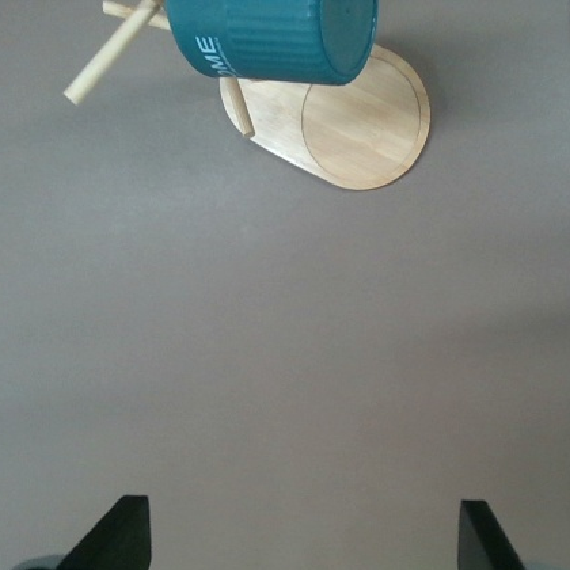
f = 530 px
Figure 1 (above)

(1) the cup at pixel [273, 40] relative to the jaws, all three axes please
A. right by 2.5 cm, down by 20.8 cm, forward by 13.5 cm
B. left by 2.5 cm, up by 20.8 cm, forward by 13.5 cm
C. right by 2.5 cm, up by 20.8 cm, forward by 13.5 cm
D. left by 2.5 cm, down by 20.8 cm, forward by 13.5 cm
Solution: B.
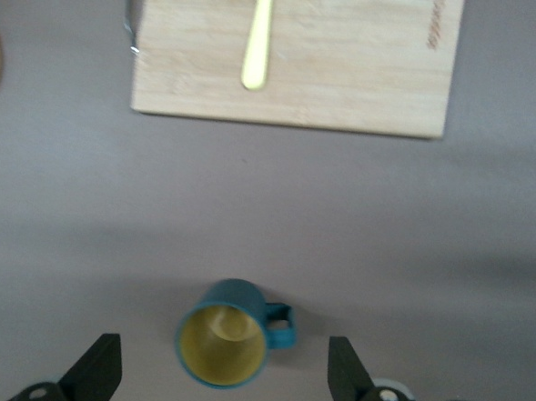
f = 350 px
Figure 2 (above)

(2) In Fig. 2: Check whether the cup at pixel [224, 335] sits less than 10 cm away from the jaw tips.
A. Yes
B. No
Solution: B.
